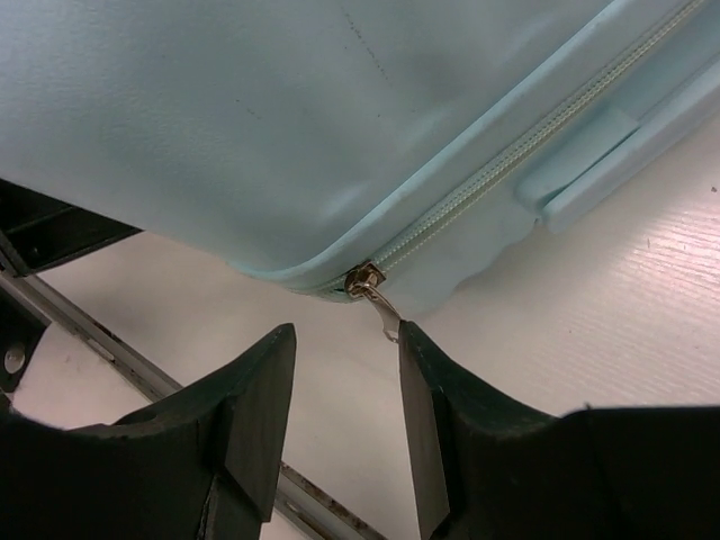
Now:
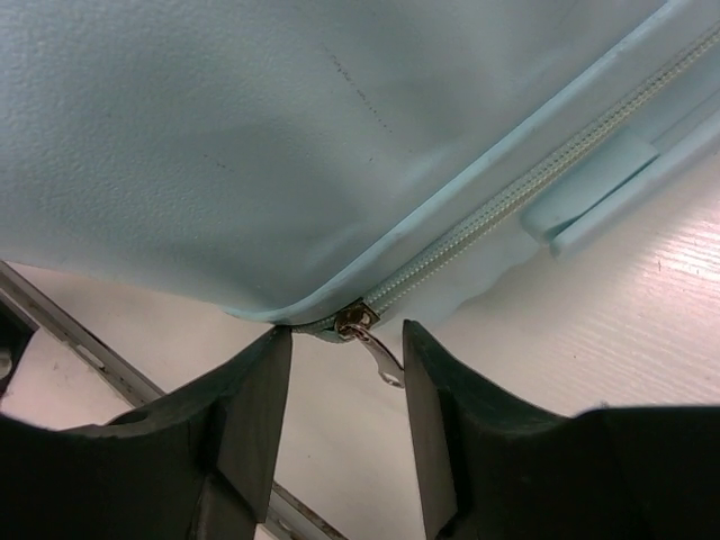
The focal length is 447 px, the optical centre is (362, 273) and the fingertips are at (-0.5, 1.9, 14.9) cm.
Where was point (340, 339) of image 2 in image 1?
[349, 299]
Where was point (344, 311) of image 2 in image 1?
[353, 271]
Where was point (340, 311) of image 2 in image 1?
[349, 271]
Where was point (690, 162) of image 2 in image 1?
[669, 133]
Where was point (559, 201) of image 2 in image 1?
[549, 170]
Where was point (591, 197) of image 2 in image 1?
[578, 166]
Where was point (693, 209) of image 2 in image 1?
[679, 188]
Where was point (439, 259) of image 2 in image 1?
[440, 220]
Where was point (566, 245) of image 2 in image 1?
[555, 212]
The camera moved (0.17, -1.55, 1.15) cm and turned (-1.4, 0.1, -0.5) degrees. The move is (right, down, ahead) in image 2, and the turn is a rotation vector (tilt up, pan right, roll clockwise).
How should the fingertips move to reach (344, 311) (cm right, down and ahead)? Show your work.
In image 1: (353, 271)
Lens distortion: small
Without the rotation = (353, 271) rotated by (1.4, -0.1, 0.5) degrees = (352, 260)
Disparity in y = 260 - 311 = -51 px
Pixels from centre = 260 - 273 = -13 px
Depth = (focal length * move down - pixels from centre * move ahead) / disparity = (447 * (-1.55) - (-13) * 1.15) / (-51) = (-692.85 - (-14.95)) / (-51) = -677.9 / (-51) = 13.3 cm
Right of the camera = (x - centre x) * depth / focal length = (344 - 362) * 13.3 / 447 = -0.5 cm
Down from the camera = (y - centre y) * depth / focal length = (311 - 273) * 13.3 / 447 = 1.1 cm
Offset = (right, down, depth) - fingertips = (-0.5, 1.1, 13.3) - (-0.5, 1.9, 14.9) = (0.0, -0.8, -1.6) cm
Between the fingers? maybe
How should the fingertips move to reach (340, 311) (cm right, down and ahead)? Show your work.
In image 1: (349, 271)
Lens distortion: small
Without the rotation = (349, 271) rotated by (1.4, -0.1, 0.5) degrees = (348, 260)
Disparity in y = 260 - 311 = -51 px
Pixels from centre = 260 - 273 = -13 px
Depth = (focal length * move down - pixels from centre * move ahead) / disparity = (447 * (-1.55) - (-13) * 1.15) / (-51) = (-692.85 - (-14.95)) / (-51) = -677.9 / (-51) = 13.3 cm
Right of the camera = (x - centre x) * depth / focal length = (340 - 362) * 13.3 / 447 = -0.7 cm
Down from the camera = (y - centre y) * depth / focal length = (311 - 273) * 13.3 / 447 = 1.1 cm
Offset = (right, down, depth) - fingertips = (-0.7, 1.1, 13.3) - (-0.5, 1.9, 14.9) = (-0.2, -0.8, -1.6) cm
Between the fingers? maybe
